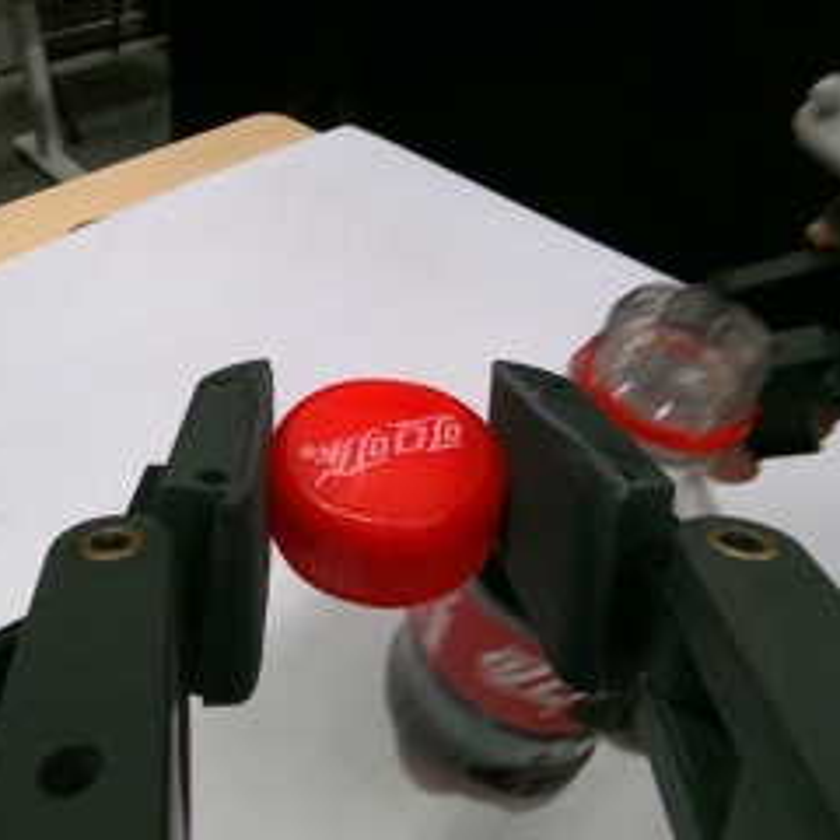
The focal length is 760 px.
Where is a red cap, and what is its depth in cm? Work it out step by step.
Pixel: (386, 460)
Edges: (388, 383), (388, 603)
Size in the image = 603 - 383 = 220 px
Actual size: about 3.0 cm
Depth = focal length * actual size / size in the image = 760 * 3.0 / 220 = 10.4 cm
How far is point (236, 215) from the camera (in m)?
0.542
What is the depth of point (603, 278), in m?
0.525
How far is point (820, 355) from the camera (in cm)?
16.7
